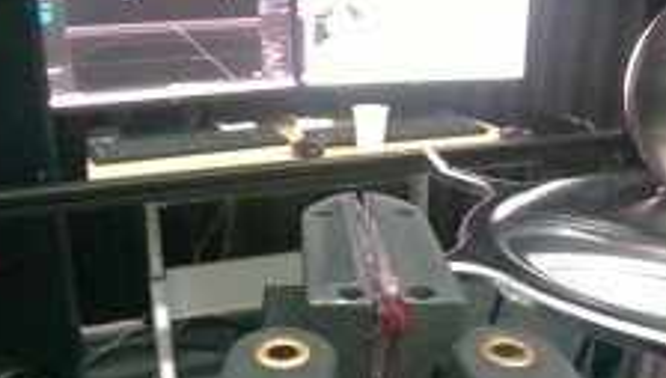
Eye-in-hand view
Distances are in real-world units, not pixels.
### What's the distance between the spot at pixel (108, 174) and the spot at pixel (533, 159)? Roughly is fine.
3 ft

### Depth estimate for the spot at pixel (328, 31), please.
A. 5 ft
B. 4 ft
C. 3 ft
A

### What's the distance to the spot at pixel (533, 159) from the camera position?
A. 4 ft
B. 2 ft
A

